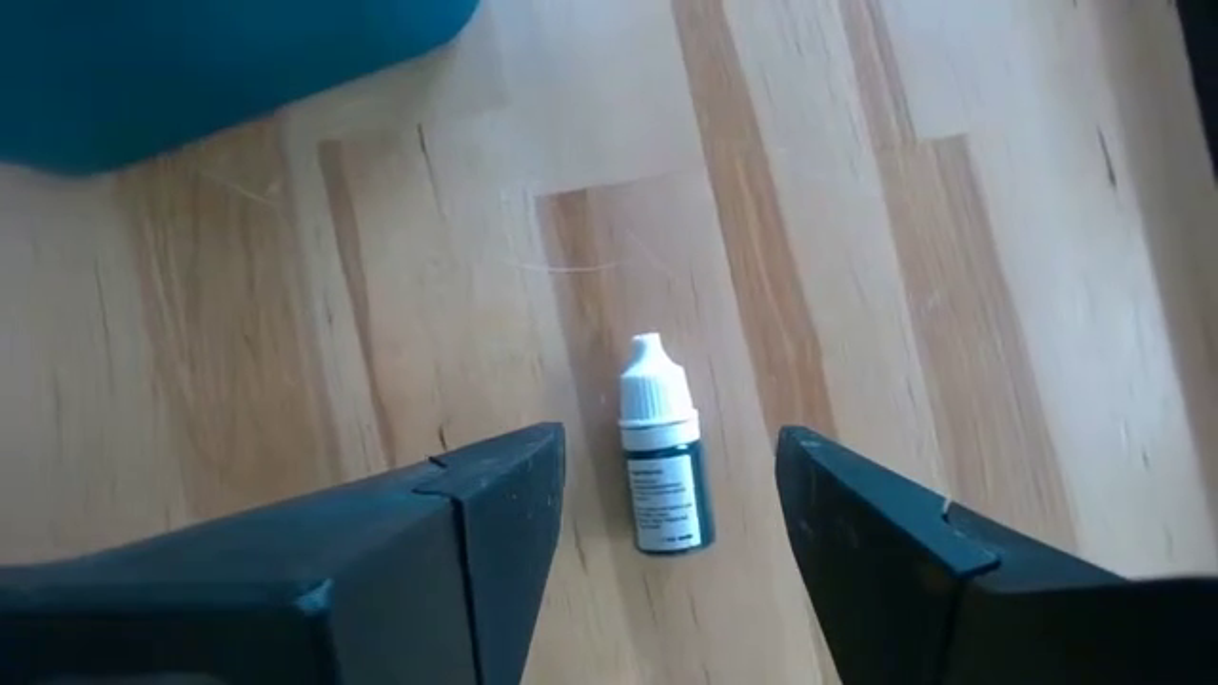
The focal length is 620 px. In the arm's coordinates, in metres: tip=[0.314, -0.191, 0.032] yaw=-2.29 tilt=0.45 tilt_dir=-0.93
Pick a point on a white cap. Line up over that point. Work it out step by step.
White cap: pixel (657, 421)
Spot straight below the gripper: (657, 436)
Offset right in the picture: about 0.000 m
Offset up in the picture: about 0.003 m
Picture right, in the arm's axes = (cos(yaw), sin(yaw)) = (cos(-2.29), sin(-2.29)) = (-0.659, -0.752)
Picture up, in the arm's axes = (-sin(yaw), cos(yaw)) = (0.752, -0.659)
Move = offset right * picture right + offset up * picture up = 0.000 * (-0.659, -0.752) + 0.003 * (0.752, -0.659) = (0.002, -0.002) m
Goal = tip + move = (0.314, -0.191) + (0.002, -0.002) = (0.316, -0.193) m
Length of the move = sqrt(0.002^2 + (-0.002)^2) = 0.003 m
Lined up before moving (within 0.02 m)? 0.003 < 0.02, so yes
